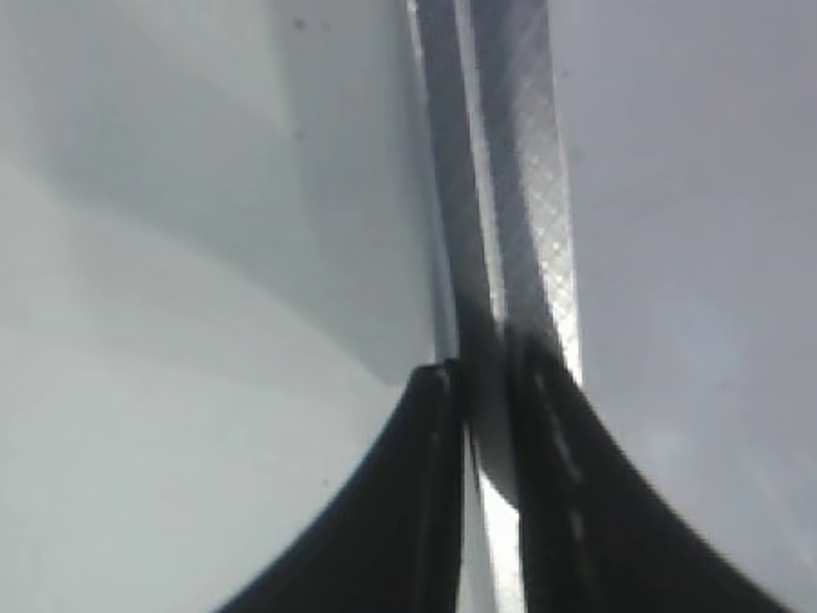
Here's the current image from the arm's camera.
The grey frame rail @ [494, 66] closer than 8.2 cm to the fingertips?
yes
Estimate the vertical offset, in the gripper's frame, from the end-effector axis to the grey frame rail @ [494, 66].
4.8 cm up
